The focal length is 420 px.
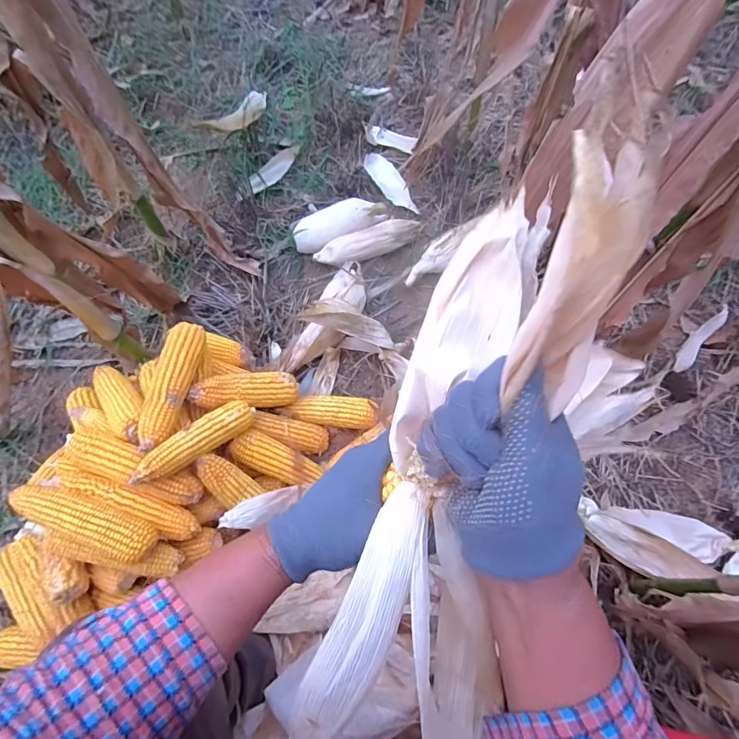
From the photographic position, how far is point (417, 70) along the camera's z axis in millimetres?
1234

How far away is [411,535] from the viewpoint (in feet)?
0.849

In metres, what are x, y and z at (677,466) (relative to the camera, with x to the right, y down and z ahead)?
(0.586, 0.184, 0.804)

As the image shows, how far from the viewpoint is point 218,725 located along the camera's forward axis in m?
0.361

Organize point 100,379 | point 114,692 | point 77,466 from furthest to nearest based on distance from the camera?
point 100,379 > point 77,466 > point 114,692

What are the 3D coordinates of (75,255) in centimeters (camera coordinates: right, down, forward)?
(-45.6, -17.8, 65.5)

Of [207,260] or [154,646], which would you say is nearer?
[154,646]

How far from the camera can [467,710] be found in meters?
0.287

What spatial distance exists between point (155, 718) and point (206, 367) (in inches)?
23.16

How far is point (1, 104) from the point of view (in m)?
1.271

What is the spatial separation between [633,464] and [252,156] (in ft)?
3.640

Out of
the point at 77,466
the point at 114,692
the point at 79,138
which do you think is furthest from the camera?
the point at 77,466

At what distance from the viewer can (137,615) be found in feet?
0.876

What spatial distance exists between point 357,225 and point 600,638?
0.943 m

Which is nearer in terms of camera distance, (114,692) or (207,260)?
(114,692)

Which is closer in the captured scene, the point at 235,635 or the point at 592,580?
the point at 235,635

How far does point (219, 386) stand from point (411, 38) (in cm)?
133.6

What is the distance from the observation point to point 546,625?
0.736 feet

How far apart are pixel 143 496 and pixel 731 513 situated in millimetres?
1004

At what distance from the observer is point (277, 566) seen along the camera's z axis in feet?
0.952

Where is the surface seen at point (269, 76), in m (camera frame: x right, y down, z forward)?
(-0.317, -0.927, 1.338)

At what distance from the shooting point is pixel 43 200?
3.506 feet

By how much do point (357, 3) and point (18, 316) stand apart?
1524 millimetres
